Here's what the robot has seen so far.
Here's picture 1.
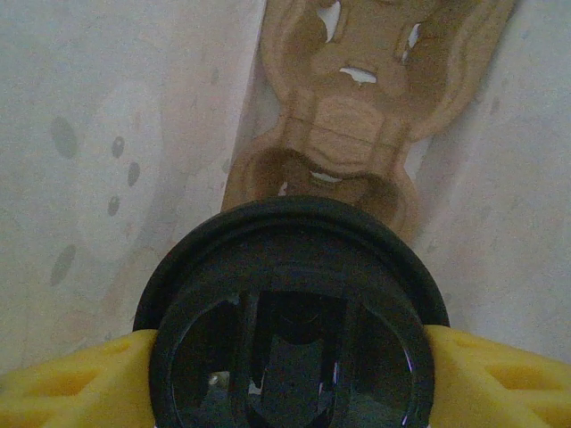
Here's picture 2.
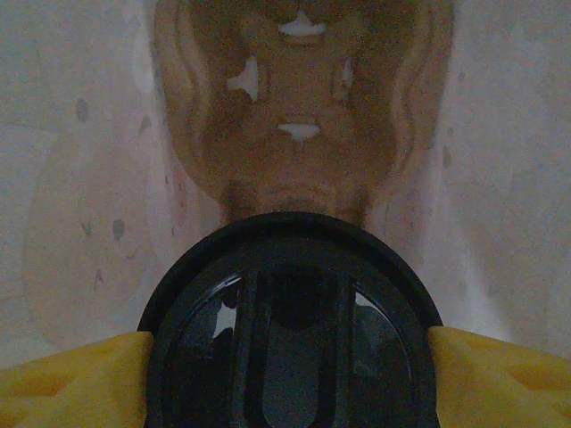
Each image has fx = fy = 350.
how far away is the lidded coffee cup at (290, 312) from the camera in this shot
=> 8.7 centimetres
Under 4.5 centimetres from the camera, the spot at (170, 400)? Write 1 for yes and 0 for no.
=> 0
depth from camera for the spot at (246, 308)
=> 8.6 centimetres
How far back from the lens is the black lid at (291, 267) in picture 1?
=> 7.5 centimetres
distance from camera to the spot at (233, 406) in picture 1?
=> 8.1 centimetres
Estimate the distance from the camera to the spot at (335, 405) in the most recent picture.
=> 8.0 centimetres
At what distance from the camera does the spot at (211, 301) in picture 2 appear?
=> 8.9 centimetres
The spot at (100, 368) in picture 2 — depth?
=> 7.0 centimetres
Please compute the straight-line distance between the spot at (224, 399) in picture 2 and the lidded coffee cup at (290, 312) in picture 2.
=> 2.5 centimetres
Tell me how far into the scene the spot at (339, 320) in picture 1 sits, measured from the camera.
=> 7.7 centimetres
